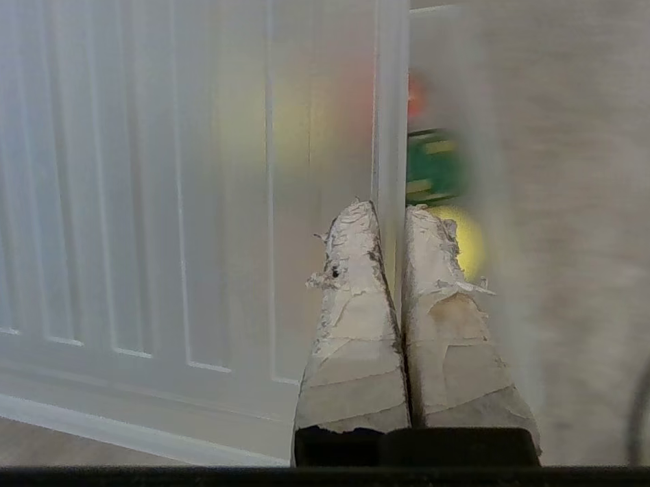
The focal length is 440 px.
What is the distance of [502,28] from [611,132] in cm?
13.4

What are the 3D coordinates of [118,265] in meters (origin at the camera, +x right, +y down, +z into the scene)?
(-0.100, 0.011, 0.221)

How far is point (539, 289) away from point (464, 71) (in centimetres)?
19.9

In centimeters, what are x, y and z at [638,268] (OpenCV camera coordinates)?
(27.9, 2.2, 37.6)

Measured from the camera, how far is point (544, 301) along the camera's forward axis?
0.370m

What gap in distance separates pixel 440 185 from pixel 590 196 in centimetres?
16.0

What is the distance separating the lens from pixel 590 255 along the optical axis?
37.4 centimetres

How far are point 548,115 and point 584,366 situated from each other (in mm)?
222

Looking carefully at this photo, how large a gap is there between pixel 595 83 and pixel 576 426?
30.4 centimetres

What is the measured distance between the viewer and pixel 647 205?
1.242 ft

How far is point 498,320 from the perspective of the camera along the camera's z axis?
36.6cm

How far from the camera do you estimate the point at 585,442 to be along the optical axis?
36.7 cm

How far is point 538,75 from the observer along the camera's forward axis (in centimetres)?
38.0

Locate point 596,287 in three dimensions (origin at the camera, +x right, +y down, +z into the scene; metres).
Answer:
(0.238, 0.039, 0.373)

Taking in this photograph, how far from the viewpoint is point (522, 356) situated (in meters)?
0.366

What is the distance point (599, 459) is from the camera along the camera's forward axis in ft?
1.201

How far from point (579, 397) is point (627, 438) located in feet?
0.192

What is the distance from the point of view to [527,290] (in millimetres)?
369
